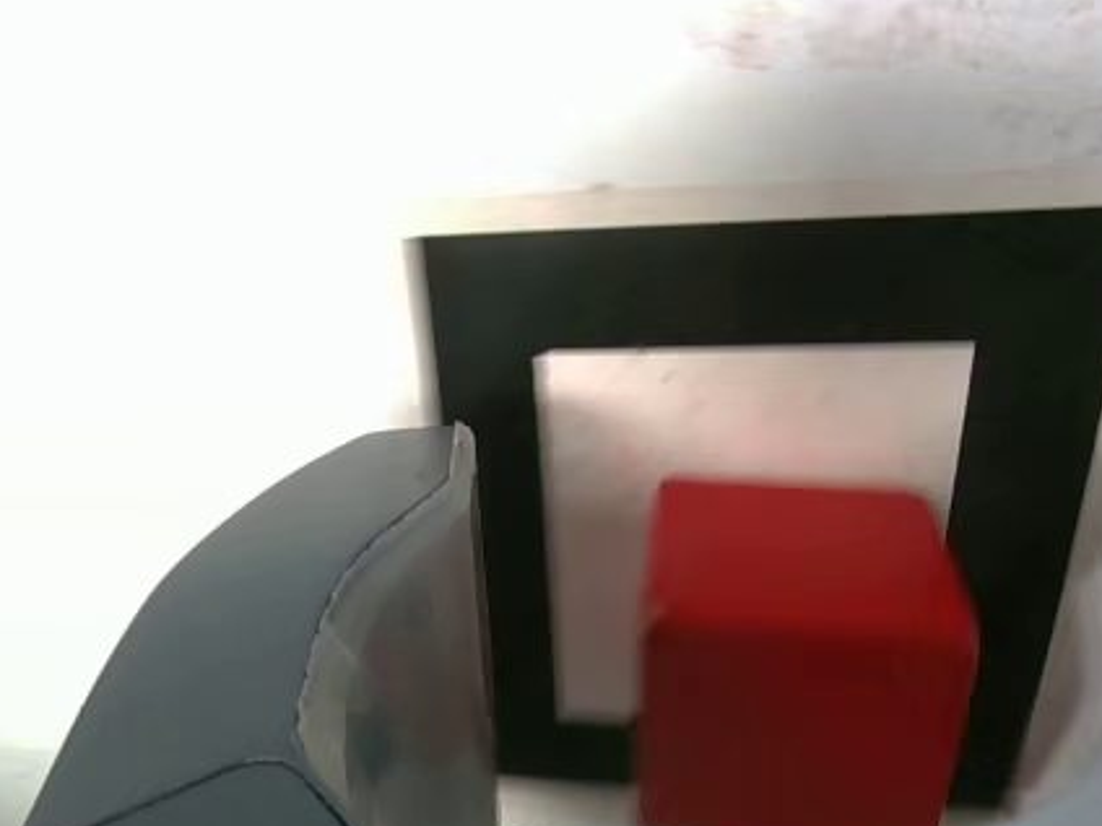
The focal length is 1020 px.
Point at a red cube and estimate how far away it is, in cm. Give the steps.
Position in the image: (809, 614)
Edges: (644, 660), (973, 678)
Size in pixels = sqrt((973 - 644)**2 + (678 - 660)**2) = 329 px
True size ~ 4.0 cm
Distance from the camera = focal length * true size / size in pixels = 1020 * 4.0 / 329 = 12.4 cm
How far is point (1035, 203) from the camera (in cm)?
13.0
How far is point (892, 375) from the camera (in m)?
0.145
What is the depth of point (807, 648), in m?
0.125
